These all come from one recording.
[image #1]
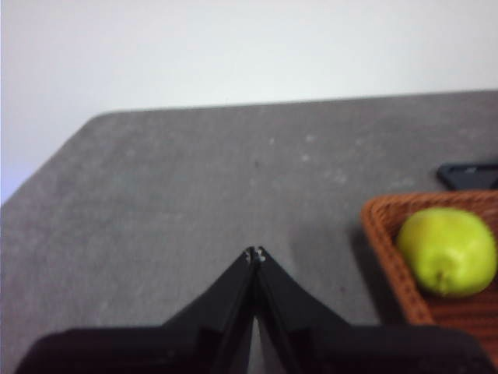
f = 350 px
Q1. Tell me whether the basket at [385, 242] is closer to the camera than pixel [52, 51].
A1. Yes

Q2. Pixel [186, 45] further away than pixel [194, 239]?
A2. Yes

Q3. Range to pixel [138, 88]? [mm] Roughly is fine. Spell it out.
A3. Seven hundred thirty-five millimetres

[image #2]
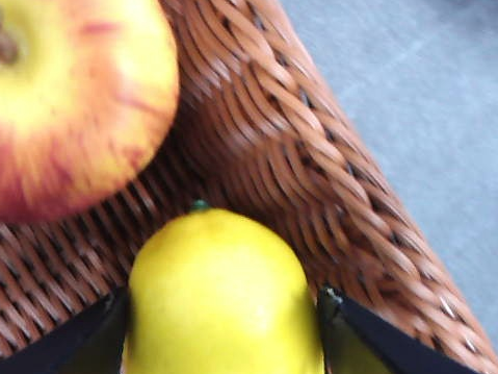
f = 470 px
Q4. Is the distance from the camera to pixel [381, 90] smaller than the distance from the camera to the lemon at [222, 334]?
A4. No

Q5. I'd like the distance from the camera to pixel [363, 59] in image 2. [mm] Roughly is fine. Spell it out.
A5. One hundred eighty-eight millimetres

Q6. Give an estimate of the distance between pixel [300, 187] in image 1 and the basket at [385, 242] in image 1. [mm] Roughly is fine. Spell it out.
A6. Two hundred four millimetres

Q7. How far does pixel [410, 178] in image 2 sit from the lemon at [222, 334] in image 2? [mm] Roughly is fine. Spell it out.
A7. One hundred seventeen millimetres

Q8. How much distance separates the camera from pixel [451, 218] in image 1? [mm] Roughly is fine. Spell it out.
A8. Two hundred seventy-four millimetres

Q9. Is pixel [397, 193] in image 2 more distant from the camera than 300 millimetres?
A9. No

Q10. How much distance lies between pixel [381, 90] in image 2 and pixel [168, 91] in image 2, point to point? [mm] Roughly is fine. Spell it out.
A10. One hundred seven millimetres

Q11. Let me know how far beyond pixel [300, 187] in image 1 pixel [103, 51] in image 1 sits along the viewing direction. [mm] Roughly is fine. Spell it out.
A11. Two hundred nineteen millimetres

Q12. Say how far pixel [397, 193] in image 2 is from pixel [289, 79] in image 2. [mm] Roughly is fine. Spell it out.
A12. Ninety-two millimetres

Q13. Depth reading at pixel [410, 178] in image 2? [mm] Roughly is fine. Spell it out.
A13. One hundred ninety-three millimetres

